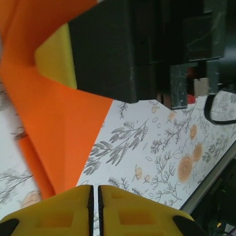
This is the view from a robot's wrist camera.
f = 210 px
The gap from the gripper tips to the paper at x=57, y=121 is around 8.7 cm.
